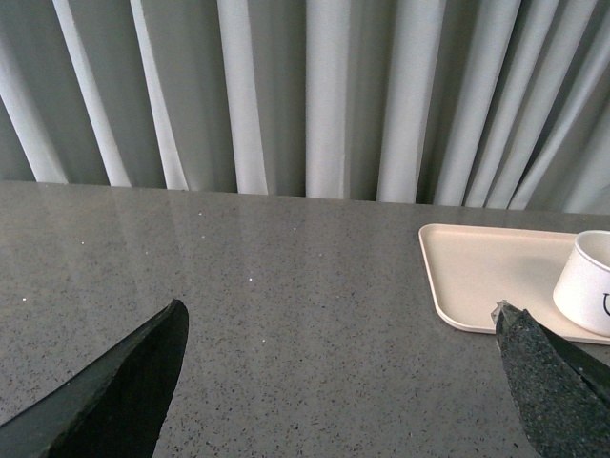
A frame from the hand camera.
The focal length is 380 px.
Q1. What distance lies between the white mug at pixel (581, 295) and the tips of the gripper?
(1) 411 mm
(2) 821 mm
A1. (1)

